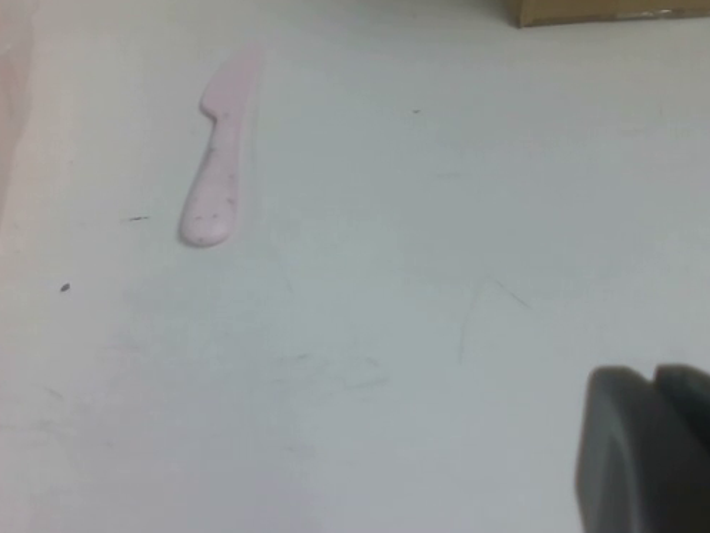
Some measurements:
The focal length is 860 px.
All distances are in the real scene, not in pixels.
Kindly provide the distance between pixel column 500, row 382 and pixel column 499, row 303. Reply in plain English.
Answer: Pixel column 500, row 382 and pixel column 499, row 303 are 4 centimetres apart.
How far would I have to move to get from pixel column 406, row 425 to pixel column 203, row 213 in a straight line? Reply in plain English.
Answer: The direct distance between pixel column 406, row 425 and pixel column 203, row 213 works out to 13 centimetres.
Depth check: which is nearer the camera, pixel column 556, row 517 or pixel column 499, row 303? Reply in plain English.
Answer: Between pixel column 556, row 517 and pixel column 499, row 303, the one more in the foreground is pixel column 556, row 517.
